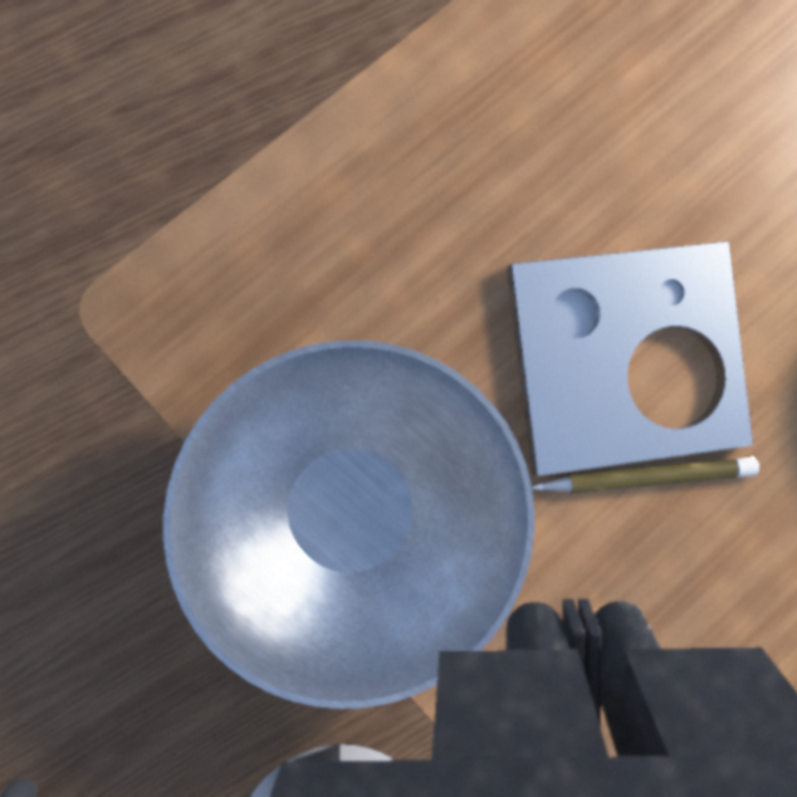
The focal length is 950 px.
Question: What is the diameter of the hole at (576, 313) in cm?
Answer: 2.1cm.

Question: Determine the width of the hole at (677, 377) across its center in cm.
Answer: 4.4cm.

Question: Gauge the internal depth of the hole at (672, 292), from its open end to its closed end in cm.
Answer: 0.4cm.

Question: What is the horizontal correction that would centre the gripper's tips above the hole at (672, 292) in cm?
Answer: 13.6cm.

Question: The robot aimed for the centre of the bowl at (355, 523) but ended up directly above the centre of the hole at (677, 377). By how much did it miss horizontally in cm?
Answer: 14.6cm.

